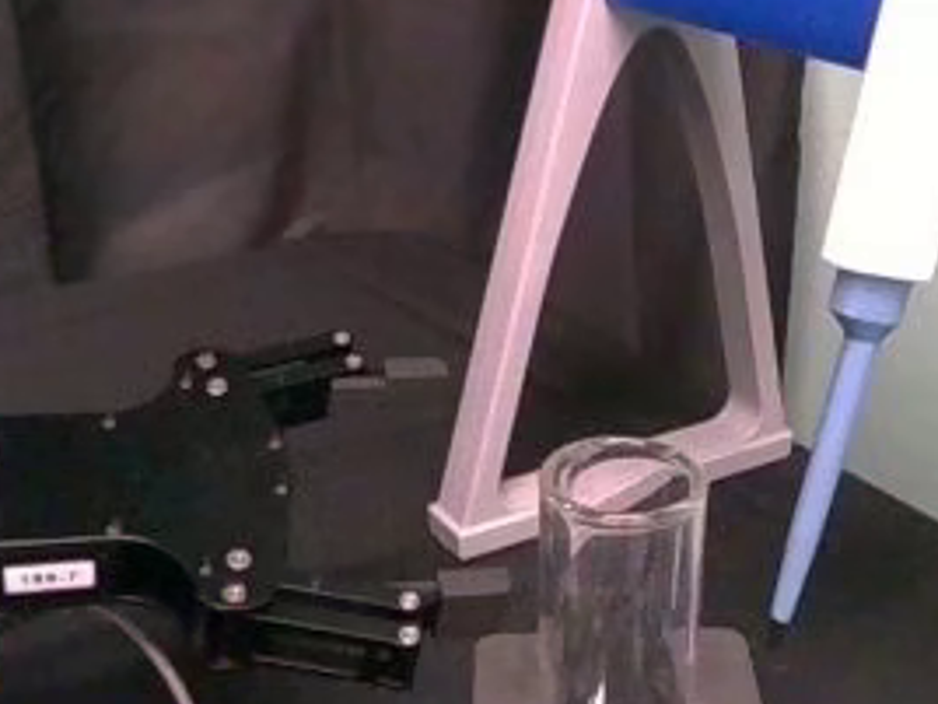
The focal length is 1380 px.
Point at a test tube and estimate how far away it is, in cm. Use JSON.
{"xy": [624, 558], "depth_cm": 13.6}
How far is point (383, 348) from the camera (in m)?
0.690
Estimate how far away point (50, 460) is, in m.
0.340
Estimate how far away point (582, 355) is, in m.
0.688
